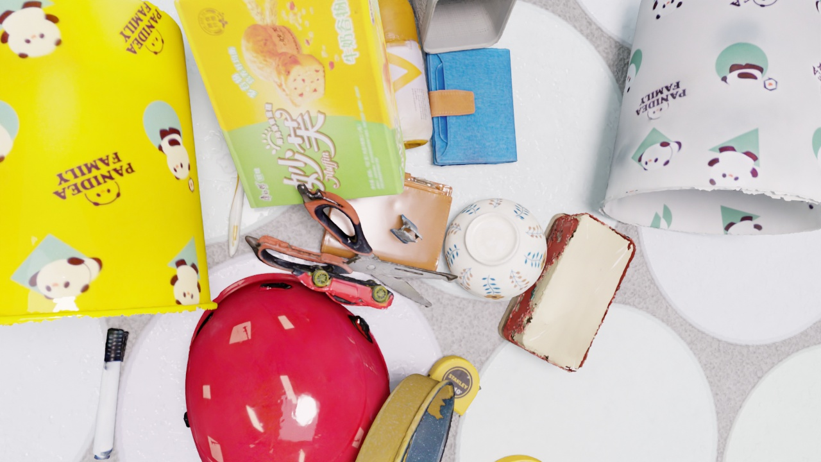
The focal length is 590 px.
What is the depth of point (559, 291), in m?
0.627
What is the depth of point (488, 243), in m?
0.604
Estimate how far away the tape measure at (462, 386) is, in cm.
66.5
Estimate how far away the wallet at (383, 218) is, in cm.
64.8
